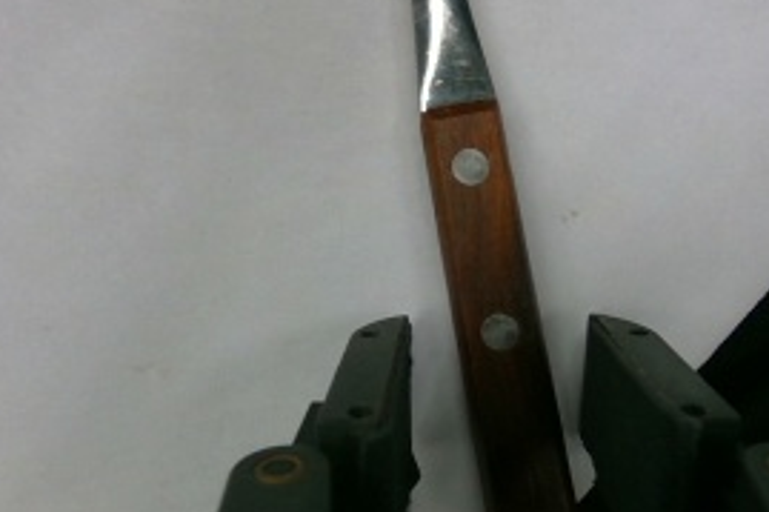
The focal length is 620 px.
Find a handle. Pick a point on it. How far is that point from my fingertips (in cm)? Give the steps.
Where the fingertips would meet: pixel (501, 365), depth ≈ 11.4 cm
Handle: pixel (501, 410), depth ≈ 9.1 cm
Forward = object depth - fingertip depth = 9.1 - 11.4 = -2.3 cm
Right of the fingertips ≈ -0.2 cm
Down from the fingertips ≈ 0.5 cm
Distance = sqrt(forward^2 + right^2 + down^2) = sqrt((-2.3)^2 + (-0.2)^2 + 0.5^2) = 2.4 cm
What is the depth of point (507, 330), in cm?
9.2
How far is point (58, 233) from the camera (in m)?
0.11
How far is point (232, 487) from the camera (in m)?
0.06
